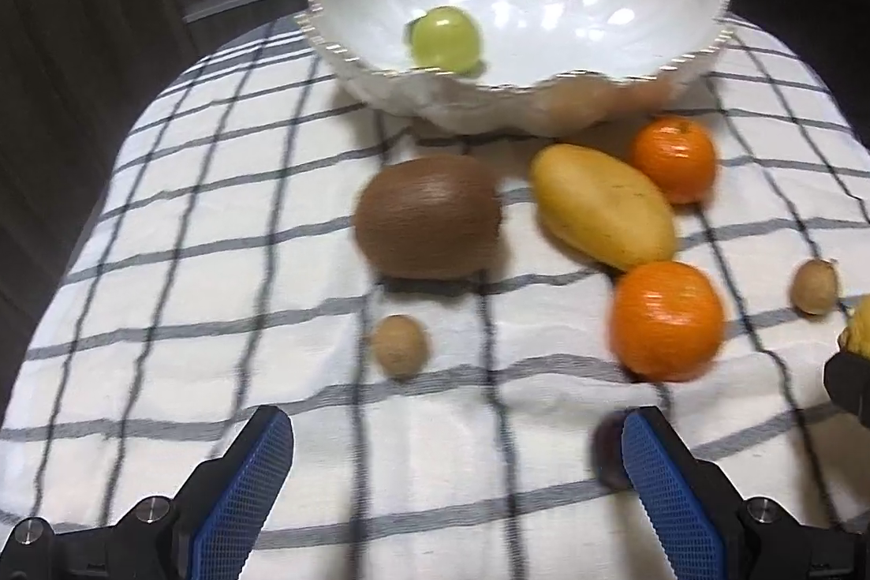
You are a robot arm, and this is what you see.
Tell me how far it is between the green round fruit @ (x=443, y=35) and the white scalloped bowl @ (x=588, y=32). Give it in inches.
Just about 5.3 in.
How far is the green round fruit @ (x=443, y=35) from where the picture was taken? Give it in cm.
27.7 cm.
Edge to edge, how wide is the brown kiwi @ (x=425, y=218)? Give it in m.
Somewhere near 0.059 m.
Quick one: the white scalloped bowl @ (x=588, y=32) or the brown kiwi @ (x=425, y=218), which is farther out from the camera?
The more distant is the white scalloped bowl.
